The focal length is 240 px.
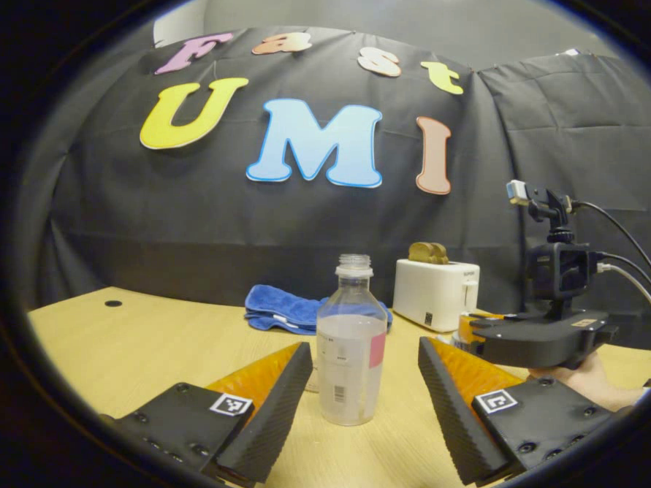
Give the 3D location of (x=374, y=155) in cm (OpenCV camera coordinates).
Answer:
(14.0, -30.5, 64.4)

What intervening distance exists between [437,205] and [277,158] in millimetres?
518

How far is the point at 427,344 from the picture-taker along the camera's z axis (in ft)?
0.407

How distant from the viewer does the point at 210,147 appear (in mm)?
568

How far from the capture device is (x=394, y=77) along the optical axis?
0.683m

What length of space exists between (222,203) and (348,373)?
562mm

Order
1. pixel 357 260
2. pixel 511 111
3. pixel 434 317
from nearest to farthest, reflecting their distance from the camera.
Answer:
pixel 357 260, pixel 434 317, pixel 511 111

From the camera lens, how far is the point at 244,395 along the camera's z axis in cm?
8.0

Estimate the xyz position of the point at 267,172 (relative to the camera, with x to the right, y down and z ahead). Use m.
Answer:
(-0.162, -0.214, 0.586)

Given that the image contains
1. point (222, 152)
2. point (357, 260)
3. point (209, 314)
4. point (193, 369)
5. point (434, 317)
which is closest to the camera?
point (357, 260)

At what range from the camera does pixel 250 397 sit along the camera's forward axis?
0.260 ft

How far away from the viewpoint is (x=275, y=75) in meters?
0.598

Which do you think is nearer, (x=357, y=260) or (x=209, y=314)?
(x=357, y=260)

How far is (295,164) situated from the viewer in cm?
59.9

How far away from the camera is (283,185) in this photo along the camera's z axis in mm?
596

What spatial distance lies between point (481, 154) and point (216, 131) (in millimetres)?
979

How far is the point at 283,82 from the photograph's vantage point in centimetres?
60.2

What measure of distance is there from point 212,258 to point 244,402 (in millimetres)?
580

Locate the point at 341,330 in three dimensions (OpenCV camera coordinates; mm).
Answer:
(11, 76, 169)

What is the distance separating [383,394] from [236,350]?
0.842 feet

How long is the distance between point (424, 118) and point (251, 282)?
2.809 feet

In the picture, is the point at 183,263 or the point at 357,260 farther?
the point at 183,263
